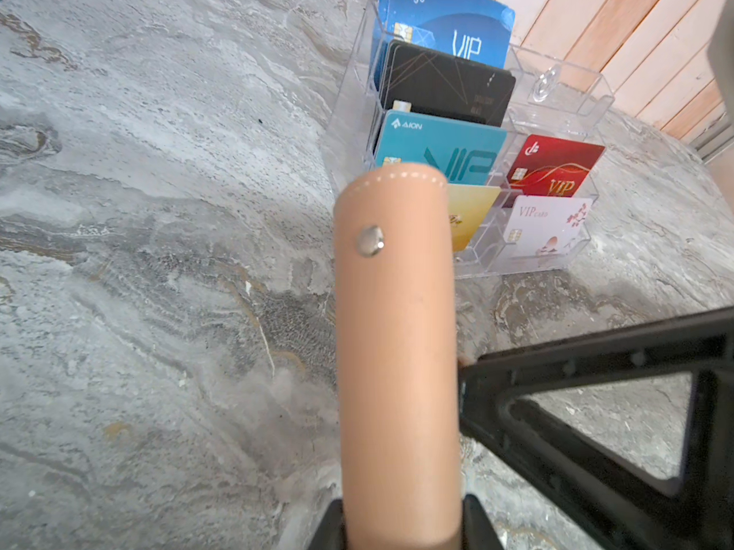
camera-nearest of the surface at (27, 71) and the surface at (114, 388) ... The surface at (114, 388).
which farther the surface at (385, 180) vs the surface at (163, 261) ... The surface at (163, 261).
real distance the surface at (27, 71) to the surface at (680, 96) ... 78.7 centimetres.
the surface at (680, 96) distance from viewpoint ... 58.8 centimetres.
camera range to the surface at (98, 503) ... 15.0 centimetres.
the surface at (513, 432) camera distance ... 10.3 centimetres.
